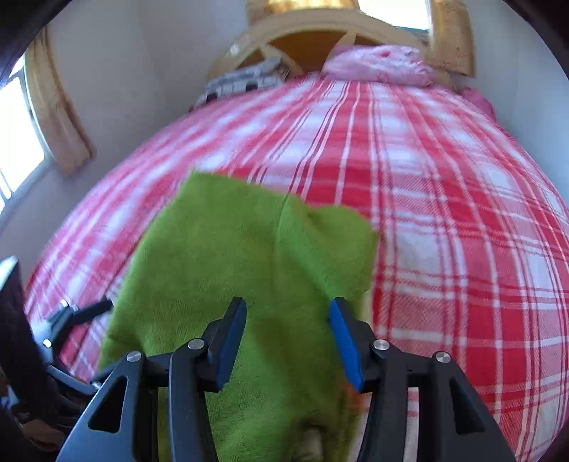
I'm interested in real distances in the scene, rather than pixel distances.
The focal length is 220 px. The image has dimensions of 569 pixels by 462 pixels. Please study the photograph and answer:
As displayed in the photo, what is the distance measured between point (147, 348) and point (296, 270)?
0.413 ft

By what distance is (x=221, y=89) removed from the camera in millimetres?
1083

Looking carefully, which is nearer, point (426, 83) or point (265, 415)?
point (265, 415)

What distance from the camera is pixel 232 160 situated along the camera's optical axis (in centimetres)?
36.5

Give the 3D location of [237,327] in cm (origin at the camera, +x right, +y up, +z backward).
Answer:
(-2.4, -3.9, -9.8)

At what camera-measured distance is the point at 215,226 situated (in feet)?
0.57

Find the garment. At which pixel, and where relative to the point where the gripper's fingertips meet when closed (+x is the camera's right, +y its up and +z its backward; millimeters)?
(228,270), offset (-42, 18, -20)

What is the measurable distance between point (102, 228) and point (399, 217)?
53.0 centimetres

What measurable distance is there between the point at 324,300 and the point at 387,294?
0.06m

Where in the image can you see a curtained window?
(21,149)

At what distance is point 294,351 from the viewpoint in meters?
0.12

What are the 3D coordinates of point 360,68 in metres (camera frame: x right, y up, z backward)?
(0.354, 0.852, -0.749)

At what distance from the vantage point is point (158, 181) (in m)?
0.39

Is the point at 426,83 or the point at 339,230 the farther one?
the point at 426,83

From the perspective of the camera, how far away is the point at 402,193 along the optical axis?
0.736 feet

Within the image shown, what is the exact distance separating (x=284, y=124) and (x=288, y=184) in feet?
0.87

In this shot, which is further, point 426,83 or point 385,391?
point 426,83

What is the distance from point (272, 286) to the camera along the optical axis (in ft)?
0.47

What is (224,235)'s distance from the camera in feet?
0.55
